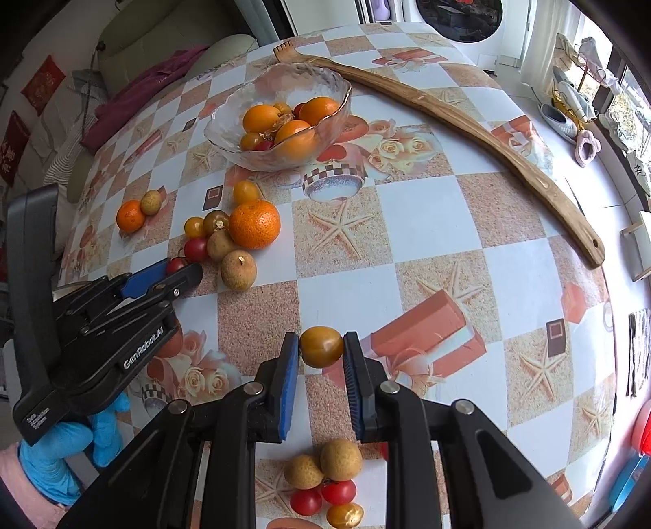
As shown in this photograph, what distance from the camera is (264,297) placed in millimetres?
174

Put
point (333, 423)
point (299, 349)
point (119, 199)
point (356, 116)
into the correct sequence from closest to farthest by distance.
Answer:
point (299, 349), point (333, 423), point (356, 116), point (119, 199)

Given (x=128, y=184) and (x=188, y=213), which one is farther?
(x=128, y=184)

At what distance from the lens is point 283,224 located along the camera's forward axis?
186 mm

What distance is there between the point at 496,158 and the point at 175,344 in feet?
1.046

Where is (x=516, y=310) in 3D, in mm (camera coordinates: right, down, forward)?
(133, 22, 129)

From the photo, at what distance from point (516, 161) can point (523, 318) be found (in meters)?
0.127

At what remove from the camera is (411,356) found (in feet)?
0.461

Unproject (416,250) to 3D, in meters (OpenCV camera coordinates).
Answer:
(0.064, -0.019, 0.157)

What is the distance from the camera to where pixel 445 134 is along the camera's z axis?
17.6cm

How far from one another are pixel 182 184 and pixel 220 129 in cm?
8.3

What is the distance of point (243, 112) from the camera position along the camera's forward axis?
20.2 cm

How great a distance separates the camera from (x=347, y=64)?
9.29 inches

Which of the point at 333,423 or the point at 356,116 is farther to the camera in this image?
the point at 356,116

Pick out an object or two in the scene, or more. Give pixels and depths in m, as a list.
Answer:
- amber tomato (322, 347): 0.113 m

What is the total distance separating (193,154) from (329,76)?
17.9 centimetres

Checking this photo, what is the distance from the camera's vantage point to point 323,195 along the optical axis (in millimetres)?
185

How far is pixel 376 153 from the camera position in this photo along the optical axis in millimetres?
185
